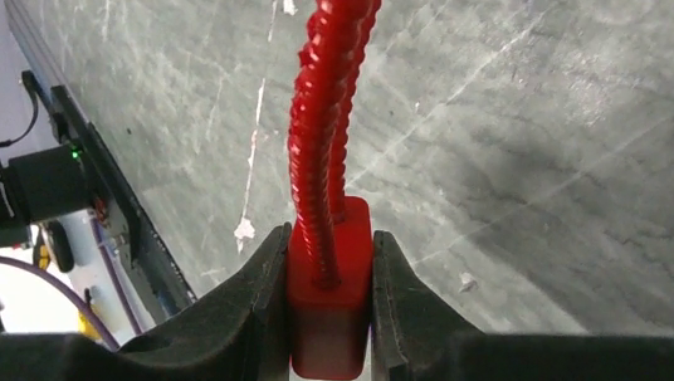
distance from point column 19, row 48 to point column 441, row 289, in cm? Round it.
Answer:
66 cm
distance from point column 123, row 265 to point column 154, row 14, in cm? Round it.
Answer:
30 cm
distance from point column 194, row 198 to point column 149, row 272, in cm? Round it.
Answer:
17 cm
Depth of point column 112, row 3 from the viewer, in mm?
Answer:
347 mm
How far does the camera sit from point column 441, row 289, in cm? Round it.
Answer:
17 cm
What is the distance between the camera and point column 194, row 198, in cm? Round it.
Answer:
34 cm
